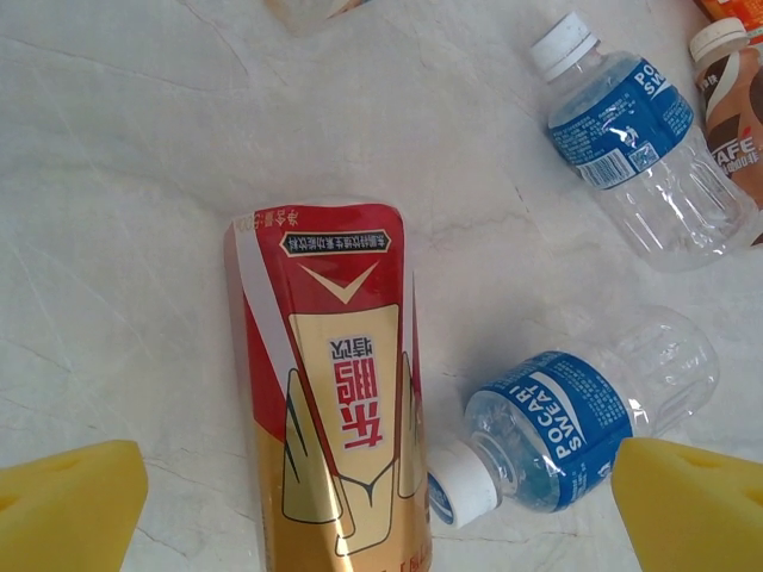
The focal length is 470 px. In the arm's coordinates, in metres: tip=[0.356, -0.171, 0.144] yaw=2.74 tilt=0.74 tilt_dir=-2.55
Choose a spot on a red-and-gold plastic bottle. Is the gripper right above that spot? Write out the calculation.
Red-and-gold plastic bottle: at (340, 406)
Going straight down, the gripper lands at: (288, 423)
Gap right in the image ≈ 0.016 m
Gap up in the image ≈ 0.004 m
Image right, in the arm's axes = (cos(yaw), sin(yaw)) = (cos(2.74), sin(2.74)) = (-0.920, 0.391)
Image up, in the arm's axes = (-sin(yaw), cos(yaw)) = (-0.391, -0.920)
Move = gap right × image right + gap up × image up = 0.016 × (-0.920, 0.391) + 0.004 × (-0.391, -0.920) = (-0.016, 0.003) m
New position = tip + move = (0.356, -0.171) + (-0.016, 0.003) = (0.340, -0.168) m
Length of the move = √((-0.016)² + 0.003²) = 0.016 m
Lined up (within 0.02 m)? 0.016 < 0.02, so yes
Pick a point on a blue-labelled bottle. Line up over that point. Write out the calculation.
Blue-labelled bottle: at (572, 411)
Going straight down, the gripper lands at: (288, 423)
Gap right in the image ≈ 0.123 m
Gap up in the image ≈ -0.003 m
Image right, in the arm's axes = (cos(yaw), sin(yaw)) = (cos(2.74), sin(2.74)) = (-0.920, 0.391)
Image up, in the arm's axes = (-sin(yaw), cos(yaw)) = (-0.391, -0.920)
Move = gap right × image right + gap up × image up = 0.123 × (-0.920, 0.391) + (-0.003) × (-0.391, -0.920) = (-0.112, 0.051) m
New position = tip + move = (0.356, -0.171) + (-0.112, 0.051) = (0.244, -0.120) m
Length of the move = √((-0.112)² + 0.051²) = 0.123 m
Lined up before the move (within 0.02 m)? 0.123 ≥ 0.02, so no
